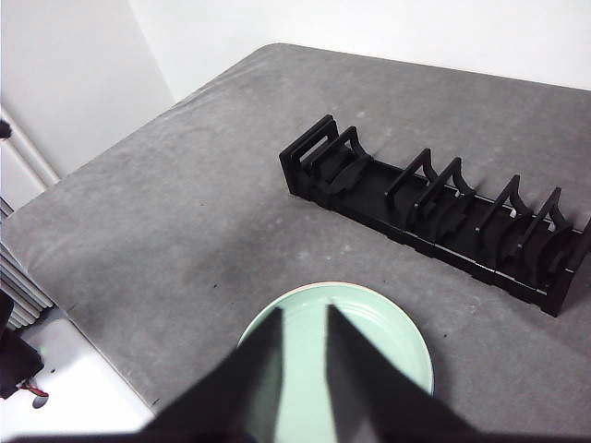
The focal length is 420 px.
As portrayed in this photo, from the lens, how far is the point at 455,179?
54.8cm

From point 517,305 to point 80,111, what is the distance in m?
1.516

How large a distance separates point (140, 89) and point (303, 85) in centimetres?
96.9

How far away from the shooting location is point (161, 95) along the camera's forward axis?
5.549 ft

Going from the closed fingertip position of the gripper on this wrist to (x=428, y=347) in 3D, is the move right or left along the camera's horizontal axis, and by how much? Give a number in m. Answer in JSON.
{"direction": "right", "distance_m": 0.135}

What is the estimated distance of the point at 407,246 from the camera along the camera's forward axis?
21.63 inches

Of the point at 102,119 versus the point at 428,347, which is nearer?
the point at 428,347

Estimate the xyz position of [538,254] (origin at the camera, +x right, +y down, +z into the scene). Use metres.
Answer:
(0.263, 0.038, 0.468)

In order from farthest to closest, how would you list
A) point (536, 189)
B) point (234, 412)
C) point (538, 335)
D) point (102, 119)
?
point (102, 119)
point (536, 189)
point (538, 335)
point (234, 412)

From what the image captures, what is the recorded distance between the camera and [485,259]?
481 mm

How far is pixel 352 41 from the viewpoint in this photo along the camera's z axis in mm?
955

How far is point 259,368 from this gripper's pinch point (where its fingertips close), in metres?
0.039

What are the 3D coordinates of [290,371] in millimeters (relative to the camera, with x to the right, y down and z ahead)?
(-14, 166, 457)

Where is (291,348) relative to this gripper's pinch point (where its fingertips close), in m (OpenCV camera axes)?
(-0.014, 0.117, 0.352)

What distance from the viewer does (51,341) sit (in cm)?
56.3

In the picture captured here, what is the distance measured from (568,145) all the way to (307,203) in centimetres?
39.5

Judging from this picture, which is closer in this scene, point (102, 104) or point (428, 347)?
point (428, 347)

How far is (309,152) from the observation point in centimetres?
67.7

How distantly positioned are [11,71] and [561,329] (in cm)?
154.3

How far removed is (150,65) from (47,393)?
139.2 centimetres

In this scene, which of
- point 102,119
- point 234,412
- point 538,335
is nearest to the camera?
point 234,412

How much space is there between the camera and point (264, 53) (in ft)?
3.505

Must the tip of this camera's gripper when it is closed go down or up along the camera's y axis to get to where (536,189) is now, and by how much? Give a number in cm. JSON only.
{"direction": "up", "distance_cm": 7.1}

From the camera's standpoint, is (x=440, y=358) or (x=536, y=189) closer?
(x=440, y=358)

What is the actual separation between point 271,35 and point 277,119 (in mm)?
404

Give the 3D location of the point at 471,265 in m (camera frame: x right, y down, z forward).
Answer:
(0.198, 0.053, 0.490)

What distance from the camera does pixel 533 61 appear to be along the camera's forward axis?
2.390 feet
